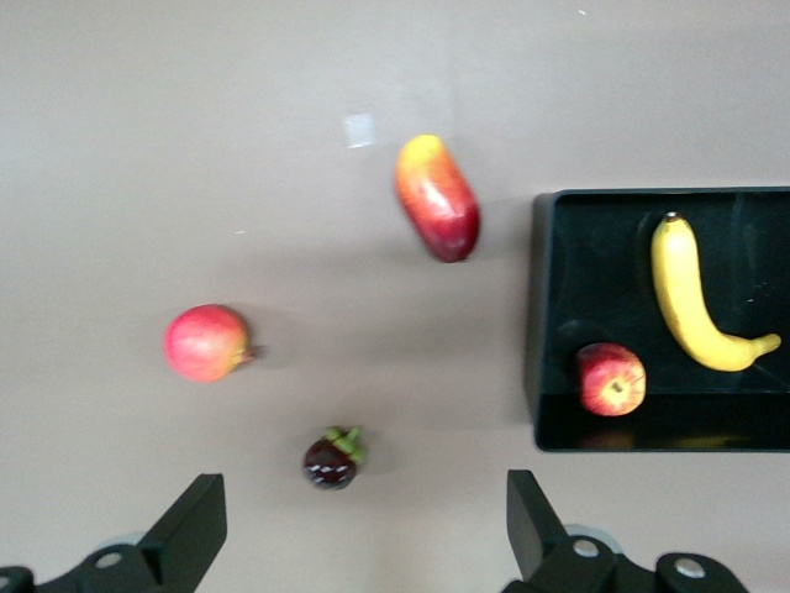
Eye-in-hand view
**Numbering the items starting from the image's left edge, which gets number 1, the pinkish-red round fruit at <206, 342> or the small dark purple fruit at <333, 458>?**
the pinkish-red round fruit

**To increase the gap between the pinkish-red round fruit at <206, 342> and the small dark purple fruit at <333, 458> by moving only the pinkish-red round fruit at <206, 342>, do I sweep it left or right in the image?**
left

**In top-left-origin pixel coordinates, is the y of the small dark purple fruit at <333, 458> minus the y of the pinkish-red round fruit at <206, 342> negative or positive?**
positive

